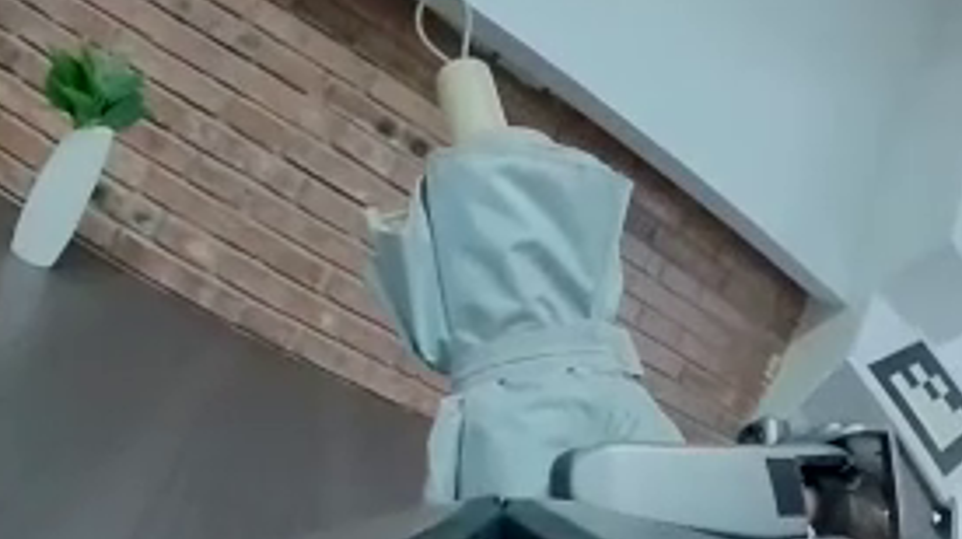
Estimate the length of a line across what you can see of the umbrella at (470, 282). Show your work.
Physical span ≈ 9.1 cm
Opposite edges: (382, 300), (619, 254)
Span in pixels = √((619 − 382)² + (300 − 254)²) = 241 px
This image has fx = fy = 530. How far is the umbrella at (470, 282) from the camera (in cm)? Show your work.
Distance from the camera = focal length × physical span ÷ span in pixels = 530 × 9.1 ÷ 241 = 20.0 cm
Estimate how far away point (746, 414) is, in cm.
130.1
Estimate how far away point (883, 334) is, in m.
1.195
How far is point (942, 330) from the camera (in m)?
1.269
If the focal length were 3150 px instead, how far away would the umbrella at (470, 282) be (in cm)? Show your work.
Distance from the camera = focal length × physical span ÷ span in pixels = 3150 × 9.1 ÷ 241 = 118.9 cm
